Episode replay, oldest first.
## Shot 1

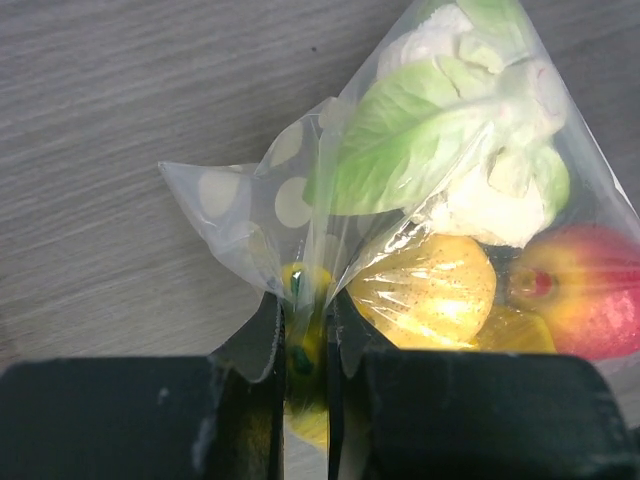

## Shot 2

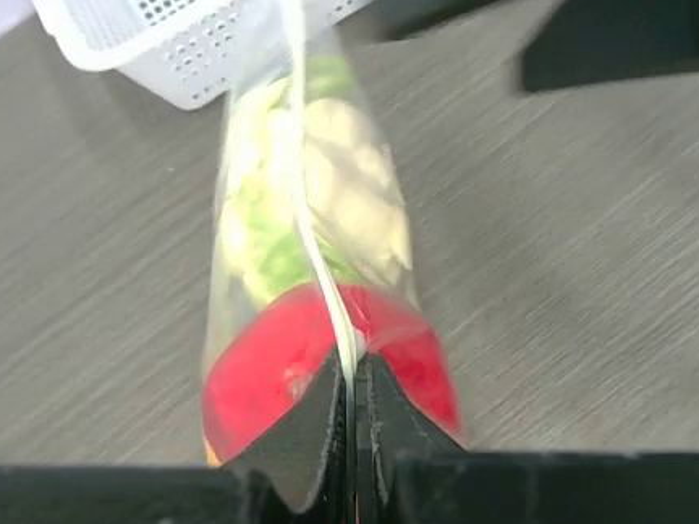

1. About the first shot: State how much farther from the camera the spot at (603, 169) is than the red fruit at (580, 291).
roughly 2.6 in
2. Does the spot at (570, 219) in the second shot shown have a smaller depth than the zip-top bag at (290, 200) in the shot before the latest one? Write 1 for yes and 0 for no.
0
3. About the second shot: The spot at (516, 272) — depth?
roughly 15.0 in
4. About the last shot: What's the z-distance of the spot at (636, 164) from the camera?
roughly 15.4 in
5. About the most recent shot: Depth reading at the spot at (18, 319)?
roughly 18.3 in
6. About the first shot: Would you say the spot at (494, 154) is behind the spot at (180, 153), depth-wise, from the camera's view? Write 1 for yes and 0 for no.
0
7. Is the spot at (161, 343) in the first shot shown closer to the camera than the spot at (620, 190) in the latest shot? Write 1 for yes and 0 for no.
1
